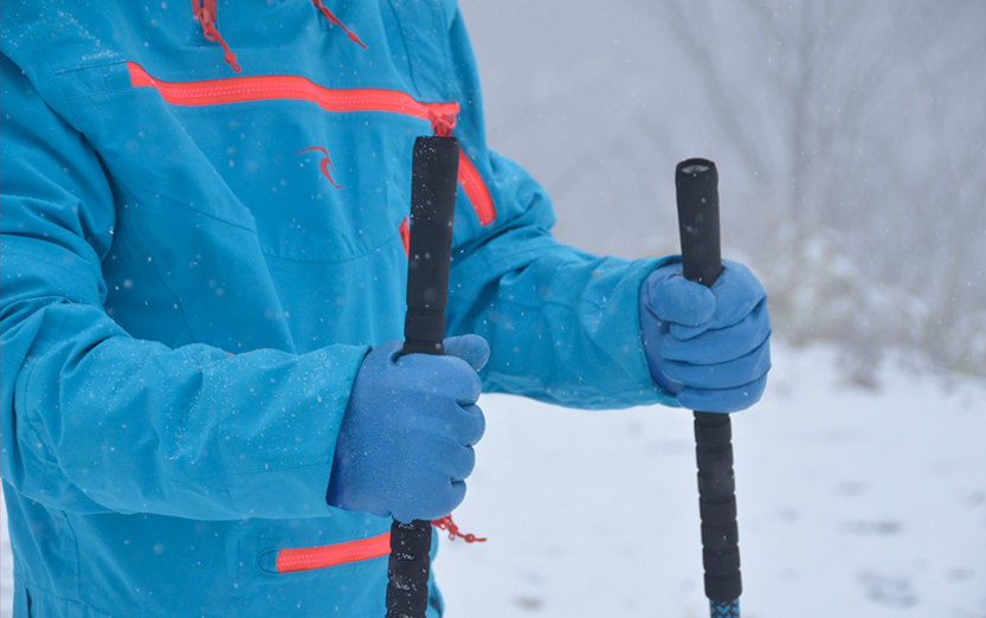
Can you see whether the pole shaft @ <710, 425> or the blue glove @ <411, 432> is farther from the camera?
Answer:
I'd go with the pole shaft.
